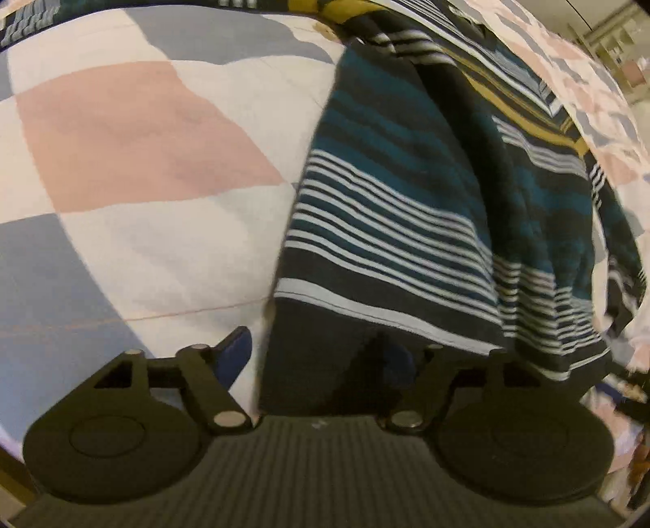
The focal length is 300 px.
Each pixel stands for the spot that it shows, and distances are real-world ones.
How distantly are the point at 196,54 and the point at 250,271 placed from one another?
0.498 feet

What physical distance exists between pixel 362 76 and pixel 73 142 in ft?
0.640

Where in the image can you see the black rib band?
(325, 358)

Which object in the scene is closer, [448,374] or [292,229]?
[448,374]

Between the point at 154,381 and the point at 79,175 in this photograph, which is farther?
the point at 79,175

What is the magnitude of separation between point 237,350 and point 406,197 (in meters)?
0.131

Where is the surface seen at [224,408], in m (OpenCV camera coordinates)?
(-0.023, 0.036, 0.065)

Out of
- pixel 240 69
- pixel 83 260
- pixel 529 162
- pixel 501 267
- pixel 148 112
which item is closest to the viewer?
pixel 83 260

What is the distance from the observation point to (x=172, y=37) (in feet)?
0.501

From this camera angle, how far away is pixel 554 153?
10.85 inches

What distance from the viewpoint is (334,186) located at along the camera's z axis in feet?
0.539

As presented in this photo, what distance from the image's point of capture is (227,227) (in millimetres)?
135

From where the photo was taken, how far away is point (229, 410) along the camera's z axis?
2.55 inches

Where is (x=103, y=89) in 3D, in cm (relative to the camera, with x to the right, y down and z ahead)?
(-12.9, -10.2, 12.6)

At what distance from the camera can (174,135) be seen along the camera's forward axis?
13.6 cm

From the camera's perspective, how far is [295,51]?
18.8cm

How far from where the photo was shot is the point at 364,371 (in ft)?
0.461

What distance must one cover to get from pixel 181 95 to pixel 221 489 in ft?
0.598
